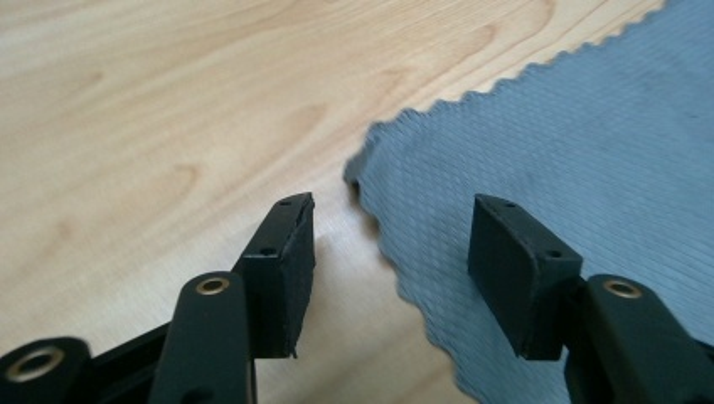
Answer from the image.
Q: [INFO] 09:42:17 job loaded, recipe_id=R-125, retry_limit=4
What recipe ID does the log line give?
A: The recipe ID in the log line is R-125.
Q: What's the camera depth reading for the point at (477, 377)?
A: 3.8 inches
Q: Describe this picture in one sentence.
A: Two black gripper fingers are held open over the corner of a blue-grey cloth with zigzag edges, which lies on a light wood-grain surface.
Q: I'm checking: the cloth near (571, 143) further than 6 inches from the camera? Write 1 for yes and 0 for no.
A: 0
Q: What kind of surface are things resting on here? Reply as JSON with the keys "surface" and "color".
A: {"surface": "wood-grain surface", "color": "light tan"}
